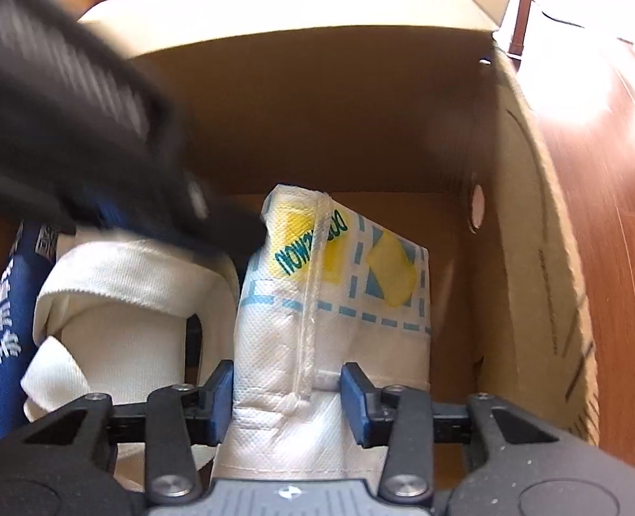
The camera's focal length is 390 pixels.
Could you tell me how far apart the surface at x=76, y=448 and the surface at x=406, y=466 really are (mm)? Answer: 59 mm
what is distance of the surface at x=37, y=477 to the camera
Give it in mm. Answer: 46 mm
Verify: the surface at x=65, y=467 has smaller depth from the camera than the surface at x=80, y=419. Write 1 for yes and 0 for no. Answer: 1
From where this photo was taken, how far away is the surface at x=222, y=485 (mm)? Answer: 55 mm
How far away does the surface at x=52, y=492 sit from the point where this was shot (mm)? Answer: 44 mm
what is distance between the surface at x=52, y=492 and the surface at x=80, y=419
Give it in mm. Answer: 31 mm
Give the depth of the surface at x=406, y=466 relative to the camera. Give it in mm. Answer: 61 mm
